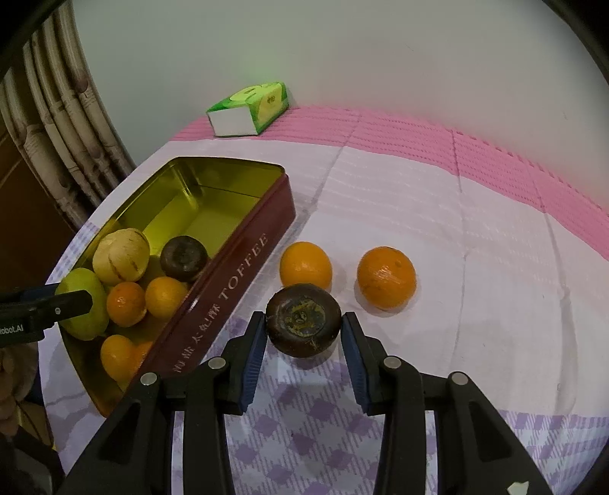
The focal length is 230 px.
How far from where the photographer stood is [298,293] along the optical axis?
11.5 centimetres

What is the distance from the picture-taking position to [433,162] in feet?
0.805

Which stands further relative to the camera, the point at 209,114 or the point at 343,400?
the point at 209,114

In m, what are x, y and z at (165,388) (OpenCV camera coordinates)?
(-0.049, 0.046, 0.063)

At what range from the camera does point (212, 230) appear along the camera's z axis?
22.2cm

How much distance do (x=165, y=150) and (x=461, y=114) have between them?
1.838 ft

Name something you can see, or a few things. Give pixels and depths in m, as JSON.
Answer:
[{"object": "dark brown round fruit", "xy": [303, 326], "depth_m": 0.106}, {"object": "green tissue box", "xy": [249, 109], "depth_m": 0.305}, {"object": "maroon tin", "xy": [244, 259], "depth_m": 0.163}]

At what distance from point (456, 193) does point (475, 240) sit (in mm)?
67

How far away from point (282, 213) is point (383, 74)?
1.031ft

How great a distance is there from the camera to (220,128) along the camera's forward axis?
0.349 metres

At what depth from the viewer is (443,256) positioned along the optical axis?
0.171 meters

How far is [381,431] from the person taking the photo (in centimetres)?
10.6

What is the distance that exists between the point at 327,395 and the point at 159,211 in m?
0.272

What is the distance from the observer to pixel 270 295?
0.171 meters

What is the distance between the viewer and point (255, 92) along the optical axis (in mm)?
323

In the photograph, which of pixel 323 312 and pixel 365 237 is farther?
pixel 365 237

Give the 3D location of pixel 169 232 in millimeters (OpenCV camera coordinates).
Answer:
(-148, -28, 231)
